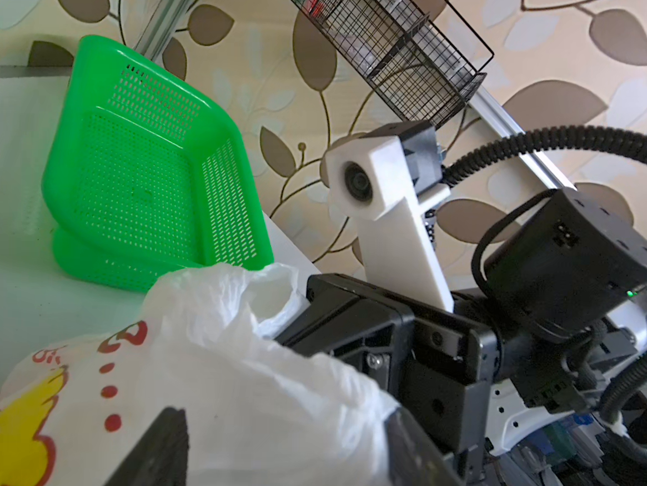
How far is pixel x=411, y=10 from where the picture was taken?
The camera is 594 mm from pixel x=411, y=10.
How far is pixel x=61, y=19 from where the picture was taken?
The camera is 491 mm from pixel x=61, y=19.
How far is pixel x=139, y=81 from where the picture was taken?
The camera is 539 mm from pixel x=139, y=81.
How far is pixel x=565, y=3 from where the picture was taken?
The camera is 585 mm from pixel x=565, y=3.
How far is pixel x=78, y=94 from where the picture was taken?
The camera is 383 mm from pixel x=78, y=94.
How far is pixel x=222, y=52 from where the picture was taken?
The camera is 704 mm from pixel x=222, y=52.
